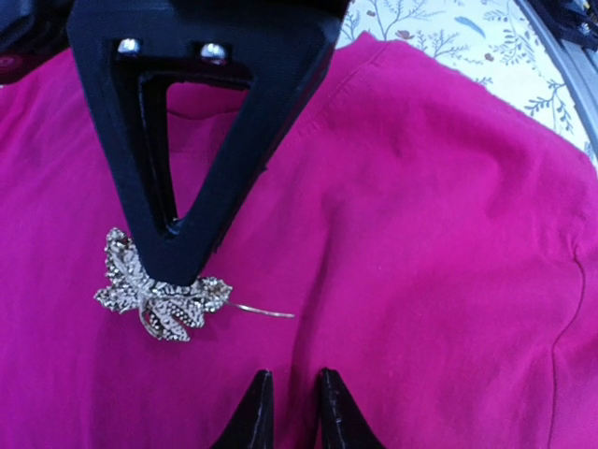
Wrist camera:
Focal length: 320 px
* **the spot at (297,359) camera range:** 103 mm
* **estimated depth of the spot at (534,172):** 112 mm
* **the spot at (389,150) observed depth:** 129 mm
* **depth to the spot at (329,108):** 136 mm
